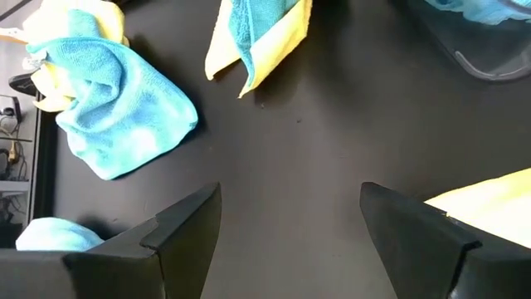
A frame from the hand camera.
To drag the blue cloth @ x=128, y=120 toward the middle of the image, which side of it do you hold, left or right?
right

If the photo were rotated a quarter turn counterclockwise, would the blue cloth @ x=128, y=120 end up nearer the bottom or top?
bottom

